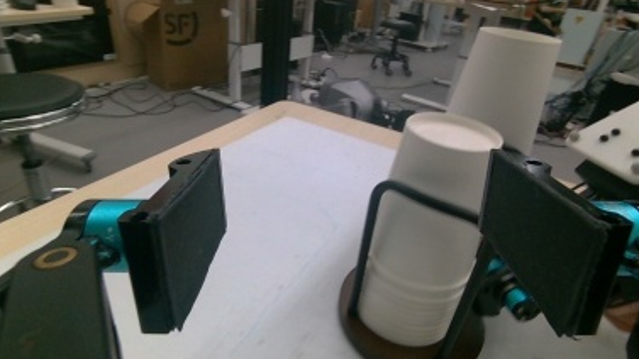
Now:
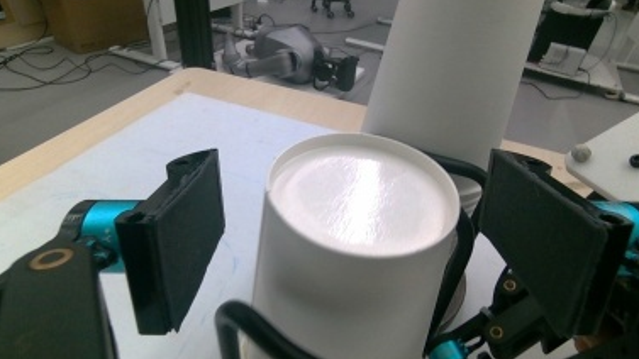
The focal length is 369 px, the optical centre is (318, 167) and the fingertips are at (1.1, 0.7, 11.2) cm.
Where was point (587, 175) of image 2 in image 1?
[578, 148]
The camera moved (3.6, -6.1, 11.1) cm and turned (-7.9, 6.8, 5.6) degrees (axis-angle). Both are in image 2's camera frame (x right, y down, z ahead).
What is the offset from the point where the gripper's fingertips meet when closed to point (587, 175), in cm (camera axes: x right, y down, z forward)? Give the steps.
Match in image 1: (578, 148)
Lens distortion: small
With the camera's turn undone = (578, 148) rotated by (7.9, -6.8, -5.6) degrees = (516, 77)
Parallax in y = 77 - 175 = -98 px
Pixels from centre = 77 - 167 = -90 px
Depth = (focal length * move down - pixels from centre * move ahead) / parallax = (369 * (-6.1) - (-90) * 11.1) / (-98) = (-2250.9 - (-999)) / (-98) = -1251.9 / (-98) = 12.8 cm
Right of the camera = (x - centre x) * depth / focal length = (587 - 318) * 12.8 / 369 = 9.3 cm
Down from the camera = (y - centre y) * depth / focal length = (175 - 167) * 12.8 / 369 = 0.3 cm
Offset = (right, down, depth) - fingertips = (9.3, 0.3, 12.8) - (1.1, 0.7, 11.2) = (8.2, -0.4, 1.6) cm
Between the fingers? no
